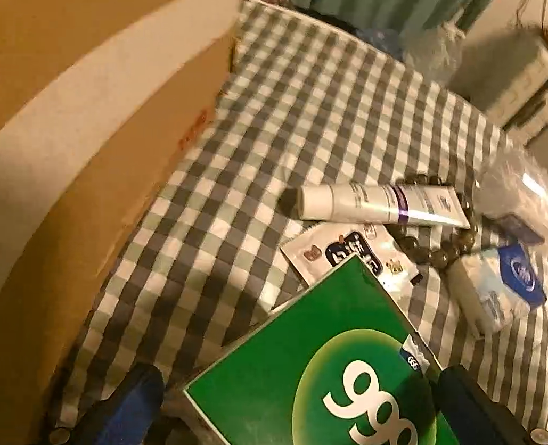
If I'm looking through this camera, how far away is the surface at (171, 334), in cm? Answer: 13.1
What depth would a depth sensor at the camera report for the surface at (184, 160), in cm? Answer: 17.6
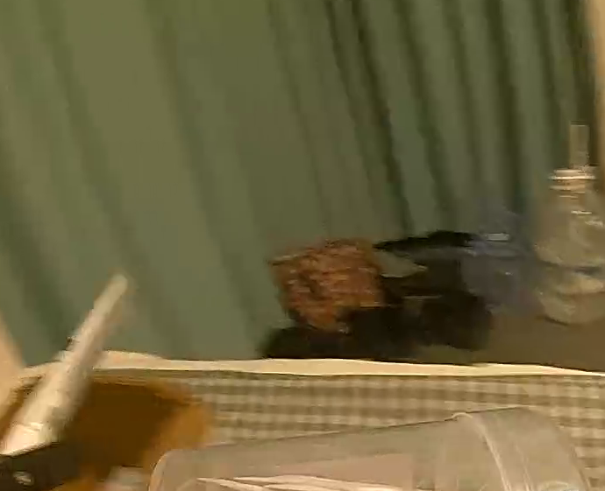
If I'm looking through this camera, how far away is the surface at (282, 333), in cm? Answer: 160.0
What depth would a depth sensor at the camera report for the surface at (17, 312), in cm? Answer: 87.4
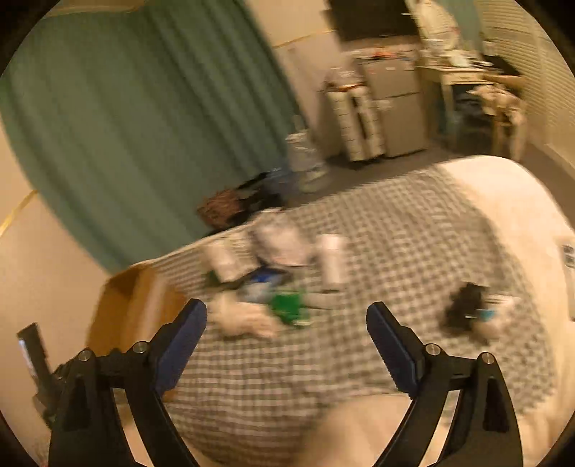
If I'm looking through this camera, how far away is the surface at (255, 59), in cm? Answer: 137.2
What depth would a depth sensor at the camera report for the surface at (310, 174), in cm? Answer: 153.7
